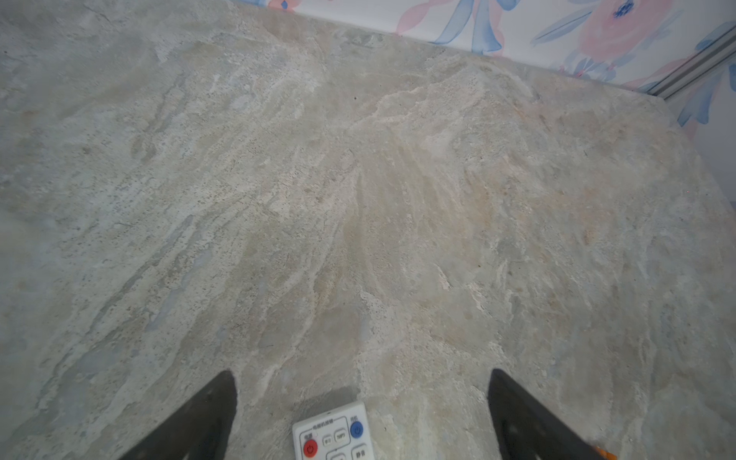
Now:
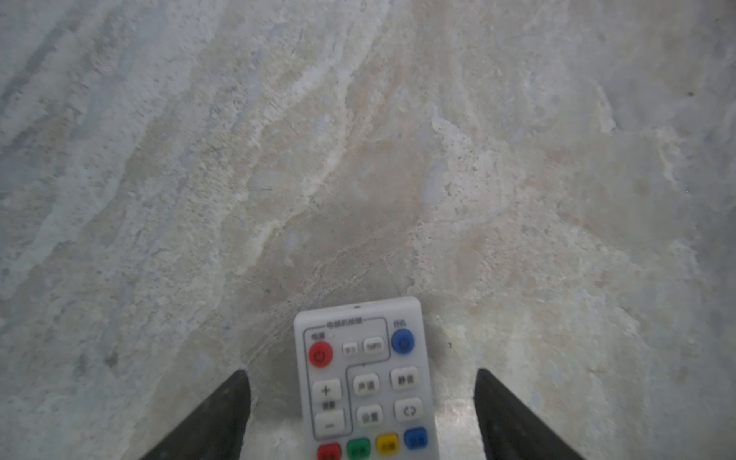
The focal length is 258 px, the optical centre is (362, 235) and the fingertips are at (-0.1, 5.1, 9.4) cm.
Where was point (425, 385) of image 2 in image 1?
[371, 455]
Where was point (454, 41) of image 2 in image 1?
[366, 252]
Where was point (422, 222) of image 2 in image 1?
[361, 352]
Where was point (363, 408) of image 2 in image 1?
out of view
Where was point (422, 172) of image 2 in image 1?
[358, 322]
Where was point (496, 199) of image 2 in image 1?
[398, 332]
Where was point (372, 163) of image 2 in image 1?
[330, 321]
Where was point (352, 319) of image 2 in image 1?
[327, 421]
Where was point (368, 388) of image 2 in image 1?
out of view
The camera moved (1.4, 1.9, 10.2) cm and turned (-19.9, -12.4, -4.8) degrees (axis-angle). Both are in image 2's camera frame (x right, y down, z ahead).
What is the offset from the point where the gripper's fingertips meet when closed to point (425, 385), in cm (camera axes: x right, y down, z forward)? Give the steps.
In image 1: (371, 455)
Lens distortion: small, but non-square pixels can throw off triangulation
Depth ≈ 9.6 cm
Right of the camera ≈ 2.4 cm
Down from the camera ≈ 5.2 cm
From the fingertips = (right, down, depth) - fingertips = (2.4, 5.2, 9.6) - (-0.1, 5.1, 9.4) = (2.5, 0.1, 0.2) cm
Between the fingers? maybe
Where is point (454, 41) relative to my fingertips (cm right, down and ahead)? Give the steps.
In image 1: (366, 252)
Lens distortion: small, but non-square pixels can throw off triangulation
Depth ≈ 11.7 cm
Right of the camera ≈ 4.2 cm
Down from the camera ≈ -8.3 cm
From the fingertips = (right, down, depth) - fingertips = (4.2, -8.3, 11.7) - (-0.1, 5.1, 9.4) = (4.3, -13.4, 2.3) cm
Between the fingers? no
